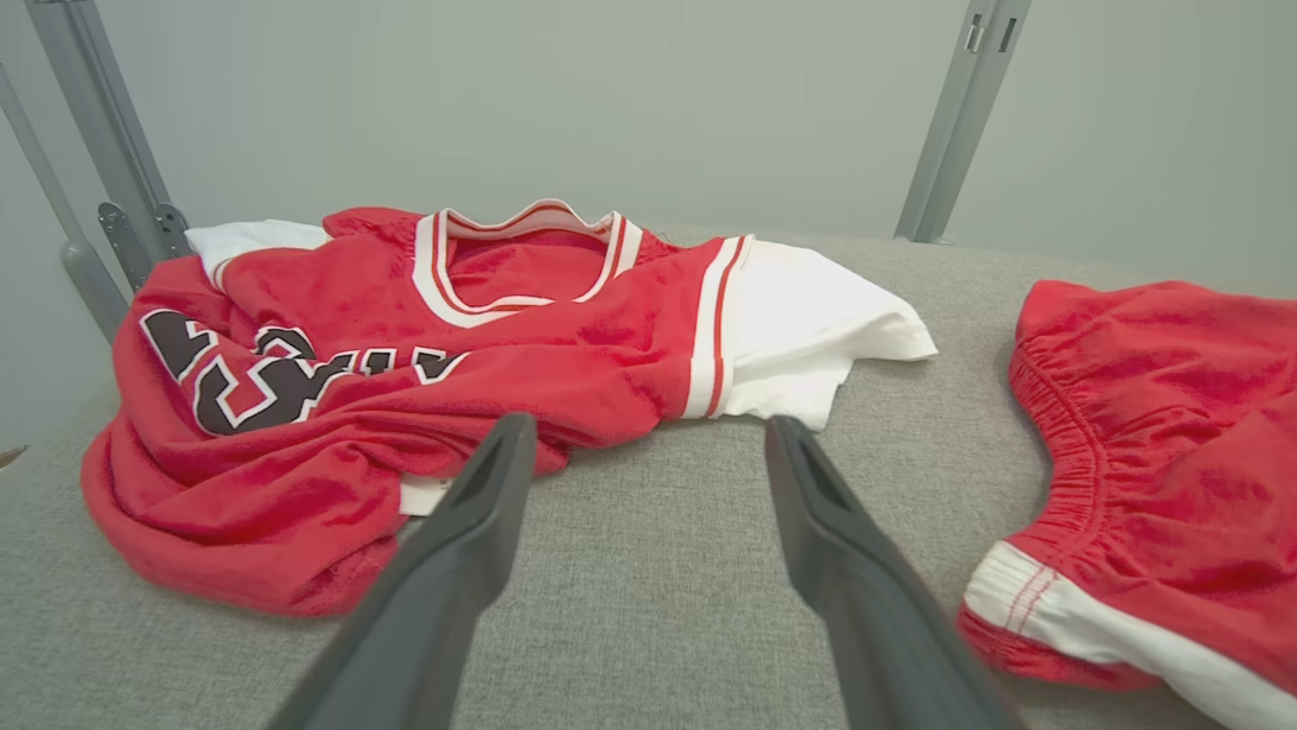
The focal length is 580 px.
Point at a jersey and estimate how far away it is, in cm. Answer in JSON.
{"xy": [370, 385], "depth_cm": 19.8}
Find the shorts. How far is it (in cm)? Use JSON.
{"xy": [1201, 467], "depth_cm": 16.8}
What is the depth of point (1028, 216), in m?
0.71
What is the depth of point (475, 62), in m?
0.59
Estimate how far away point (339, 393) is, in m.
0.20
